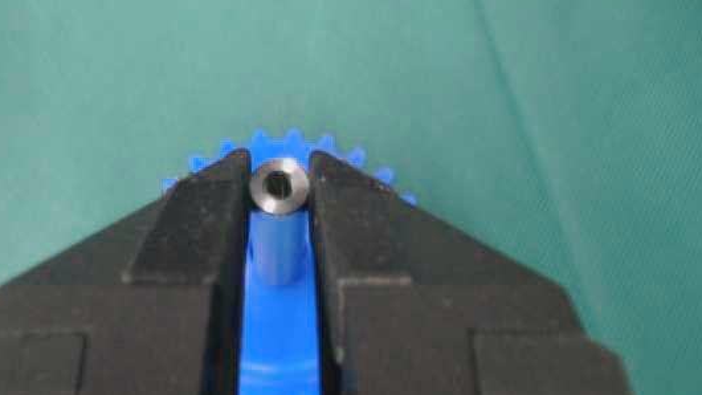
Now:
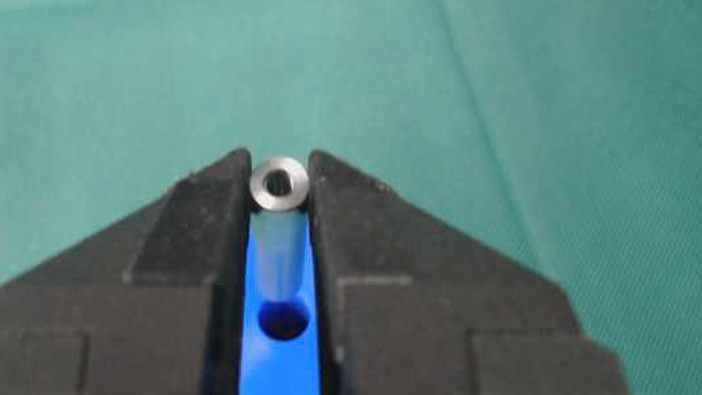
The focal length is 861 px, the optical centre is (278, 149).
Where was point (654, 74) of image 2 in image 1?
[680, 0]
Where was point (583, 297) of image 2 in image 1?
[597, 236]
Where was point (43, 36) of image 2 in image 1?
out of view
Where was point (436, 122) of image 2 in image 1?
[443, 48]
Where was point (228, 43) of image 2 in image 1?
out of view
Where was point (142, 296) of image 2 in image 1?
on the gripper
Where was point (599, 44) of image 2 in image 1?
out of view
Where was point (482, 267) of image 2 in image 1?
on the gripper
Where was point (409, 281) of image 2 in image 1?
on the gripper
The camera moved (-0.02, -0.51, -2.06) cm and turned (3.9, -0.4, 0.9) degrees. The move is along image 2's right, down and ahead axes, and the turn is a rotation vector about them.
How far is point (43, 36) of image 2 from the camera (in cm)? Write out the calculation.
In image 1: out of view, so can't triangulate
Depth: about 33.2 cm
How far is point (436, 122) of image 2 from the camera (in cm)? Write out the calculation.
In image 1: (443, 48)
Lens distortion: small
Without the rotation = (443, 48) rotated by (-3.9, 0.4, -0.9) degrees = (447, 104)
Disparity in y = 104 - 122 = -18 px
Pixels from centre = 104 - 149 = -45 px
Depth = (focal length * move down - pixels from centre * move ahead) / disparity = (861 * (-0.51) - (-45) * (-2.06)) / (-18) = (-439.11 - 92.7) / (-18) = -531.81 / (-18) = 29.5 cm
